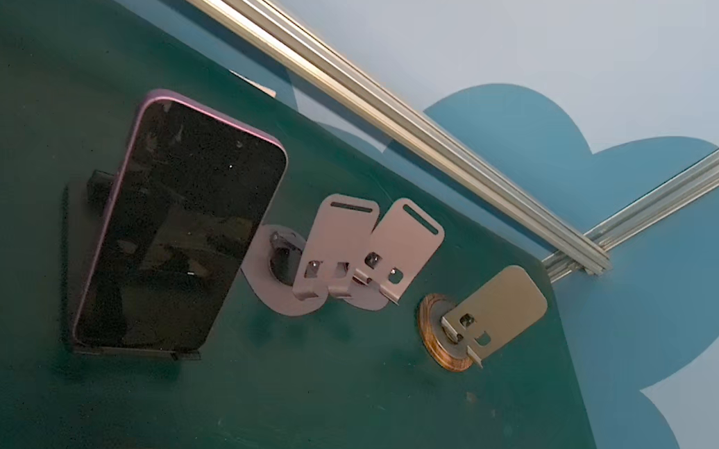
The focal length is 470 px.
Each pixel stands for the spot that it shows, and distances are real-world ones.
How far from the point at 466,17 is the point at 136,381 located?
16.40 inches

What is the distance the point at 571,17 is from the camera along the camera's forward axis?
49.6 centimetres

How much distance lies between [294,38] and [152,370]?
0.286 m

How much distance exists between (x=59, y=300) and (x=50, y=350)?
1.20 inches

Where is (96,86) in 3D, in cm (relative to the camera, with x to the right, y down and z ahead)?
(-18.7, -8.7, 41.9)

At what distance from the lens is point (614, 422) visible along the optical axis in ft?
2.089

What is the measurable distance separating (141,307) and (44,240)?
0.285ft

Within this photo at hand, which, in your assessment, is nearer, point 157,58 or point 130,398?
point 130,398

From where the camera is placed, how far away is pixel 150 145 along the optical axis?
244 mm

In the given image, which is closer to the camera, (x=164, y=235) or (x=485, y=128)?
(x=164, y=235)

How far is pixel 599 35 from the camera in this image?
1.676ft

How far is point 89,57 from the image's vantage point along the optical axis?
1.409ft

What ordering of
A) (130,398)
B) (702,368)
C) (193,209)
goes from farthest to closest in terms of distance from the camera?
(702,368), (130,398), (193,209)

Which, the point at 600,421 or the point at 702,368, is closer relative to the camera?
the point at 702,368

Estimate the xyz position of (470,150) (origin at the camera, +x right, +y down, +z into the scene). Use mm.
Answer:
(138, -79, 581)

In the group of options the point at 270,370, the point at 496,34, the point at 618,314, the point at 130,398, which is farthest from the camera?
the point at 618,314

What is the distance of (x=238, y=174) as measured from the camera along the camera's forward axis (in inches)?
10.42

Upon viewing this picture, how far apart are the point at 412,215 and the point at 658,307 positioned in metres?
0.481

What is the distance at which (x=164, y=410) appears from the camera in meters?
0.308

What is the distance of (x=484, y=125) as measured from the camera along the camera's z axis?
590 millimetres

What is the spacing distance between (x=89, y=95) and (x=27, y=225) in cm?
11.7

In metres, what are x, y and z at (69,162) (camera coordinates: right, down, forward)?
(-0.187, -0.032, 0.370)

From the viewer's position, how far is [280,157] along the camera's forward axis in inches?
10.57
